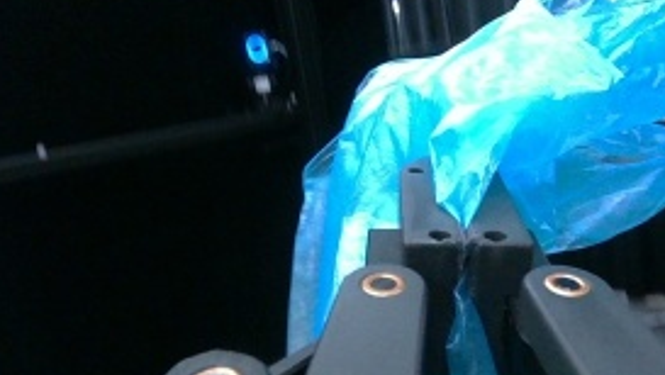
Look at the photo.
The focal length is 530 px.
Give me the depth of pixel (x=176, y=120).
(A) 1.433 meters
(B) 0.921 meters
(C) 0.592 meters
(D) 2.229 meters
A
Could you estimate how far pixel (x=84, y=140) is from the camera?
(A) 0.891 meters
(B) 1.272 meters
B
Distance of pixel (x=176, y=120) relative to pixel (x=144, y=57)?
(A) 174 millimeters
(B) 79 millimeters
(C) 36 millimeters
A
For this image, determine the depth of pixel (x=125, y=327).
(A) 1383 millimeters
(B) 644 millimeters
A
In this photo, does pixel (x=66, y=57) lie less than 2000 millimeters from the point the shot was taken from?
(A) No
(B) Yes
B
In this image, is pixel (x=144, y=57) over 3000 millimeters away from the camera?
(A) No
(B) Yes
A
